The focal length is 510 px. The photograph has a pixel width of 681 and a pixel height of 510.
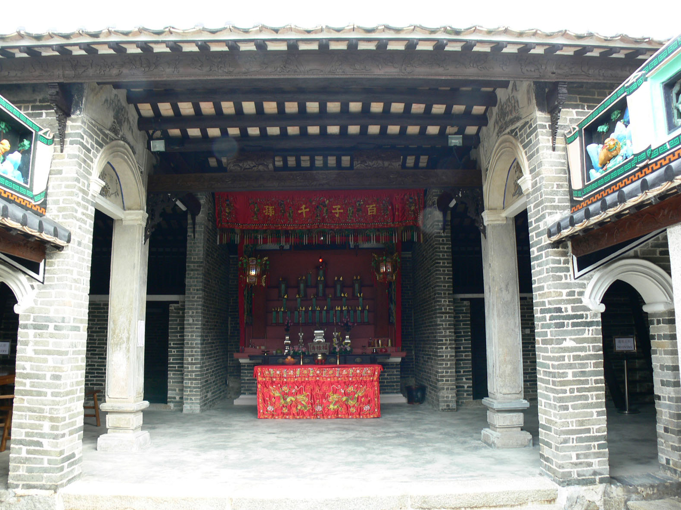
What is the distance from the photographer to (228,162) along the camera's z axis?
323 inches

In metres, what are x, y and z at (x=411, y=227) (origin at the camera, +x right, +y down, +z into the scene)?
(1.31, -0.51, 9.41)

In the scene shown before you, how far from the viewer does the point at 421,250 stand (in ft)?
35.9

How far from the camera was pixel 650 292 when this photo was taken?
510cm

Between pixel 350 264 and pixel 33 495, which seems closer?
pixel 33 495

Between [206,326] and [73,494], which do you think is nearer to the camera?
[73,494]

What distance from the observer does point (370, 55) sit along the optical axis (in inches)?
196

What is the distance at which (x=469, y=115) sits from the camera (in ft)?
22.4

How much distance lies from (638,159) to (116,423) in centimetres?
645

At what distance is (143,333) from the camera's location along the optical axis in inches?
278

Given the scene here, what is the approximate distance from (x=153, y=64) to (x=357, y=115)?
2655 mm

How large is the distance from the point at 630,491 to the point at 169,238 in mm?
8865

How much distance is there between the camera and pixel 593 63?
16.8 ft

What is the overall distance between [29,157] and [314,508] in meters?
4.24

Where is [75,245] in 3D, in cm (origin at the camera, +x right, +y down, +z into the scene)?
(-267, -9, 515)

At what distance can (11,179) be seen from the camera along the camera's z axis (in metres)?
4.54

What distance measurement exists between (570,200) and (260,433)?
5.29m

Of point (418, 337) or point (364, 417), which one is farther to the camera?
point (418, 337)

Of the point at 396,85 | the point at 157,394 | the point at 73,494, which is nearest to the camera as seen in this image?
the point at 73,494

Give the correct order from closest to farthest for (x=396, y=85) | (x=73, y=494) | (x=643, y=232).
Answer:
(x=643, y=232) → (x=73, y=494) → (x=396, y=85)

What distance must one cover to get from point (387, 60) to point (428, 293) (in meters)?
6.11

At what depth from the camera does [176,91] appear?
6.15 meters

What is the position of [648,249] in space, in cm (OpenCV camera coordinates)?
(298, -5, 495)
